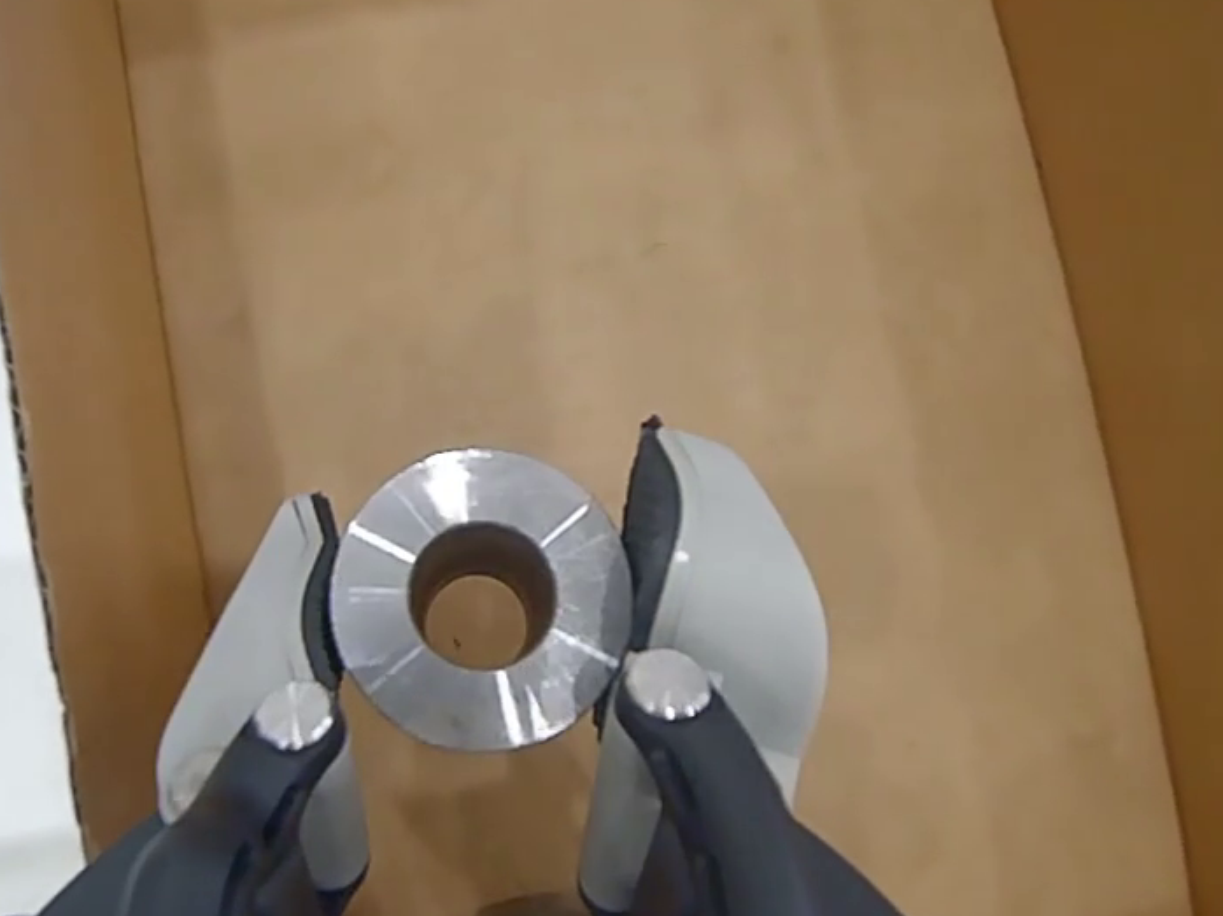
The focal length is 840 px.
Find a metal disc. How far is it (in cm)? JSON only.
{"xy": [573, 608], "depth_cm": 11.0}
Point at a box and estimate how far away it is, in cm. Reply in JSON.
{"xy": [1001, 74], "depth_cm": 18.6}
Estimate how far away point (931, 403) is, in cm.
18.1
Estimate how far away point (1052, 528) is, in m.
0.180
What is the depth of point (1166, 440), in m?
0.166
